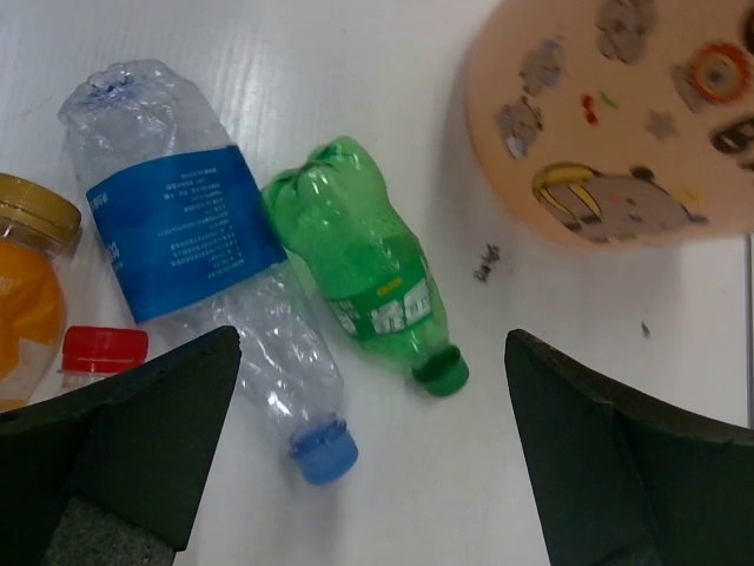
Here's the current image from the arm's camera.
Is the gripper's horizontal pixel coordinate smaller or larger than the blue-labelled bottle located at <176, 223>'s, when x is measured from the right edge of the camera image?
Smaller
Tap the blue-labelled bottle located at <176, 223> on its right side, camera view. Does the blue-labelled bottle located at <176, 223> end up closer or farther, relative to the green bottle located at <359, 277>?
Farther
